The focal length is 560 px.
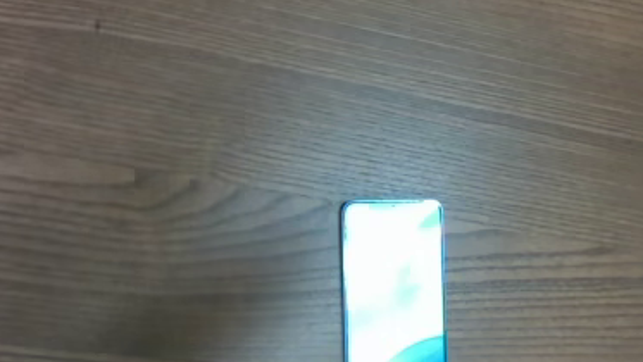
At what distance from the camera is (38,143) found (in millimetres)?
395

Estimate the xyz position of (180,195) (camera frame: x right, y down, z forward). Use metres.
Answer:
(-0.094, 0.011, 0.401)

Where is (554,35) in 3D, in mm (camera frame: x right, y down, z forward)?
(193, -122, 447)

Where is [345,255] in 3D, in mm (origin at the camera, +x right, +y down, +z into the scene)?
(18, 54, 403)

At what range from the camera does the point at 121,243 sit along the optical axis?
0.394 metres

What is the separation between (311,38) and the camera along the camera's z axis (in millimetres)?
423

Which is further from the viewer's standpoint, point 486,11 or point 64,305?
point 486,11

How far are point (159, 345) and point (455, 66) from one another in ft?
0.968

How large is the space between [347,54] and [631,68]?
0.249 m

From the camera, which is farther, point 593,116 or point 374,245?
point 593,116

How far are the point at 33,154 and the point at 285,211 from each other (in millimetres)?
163

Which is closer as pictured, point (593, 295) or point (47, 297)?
point (47, 297)

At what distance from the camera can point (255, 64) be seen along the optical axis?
0.416 metres

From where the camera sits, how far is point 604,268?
43.2cm

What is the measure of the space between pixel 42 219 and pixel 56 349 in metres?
0.083

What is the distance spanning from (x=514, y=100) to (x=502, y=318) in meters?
0.174

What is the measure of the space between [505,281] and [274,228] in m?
0.182

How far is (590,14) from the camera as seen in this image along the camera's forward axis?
0.453 meters

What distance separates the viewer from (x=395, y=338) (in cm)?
39.9

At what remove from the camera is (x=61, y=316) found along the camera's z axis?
0.385m

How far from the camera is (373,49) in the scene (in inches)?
16.84
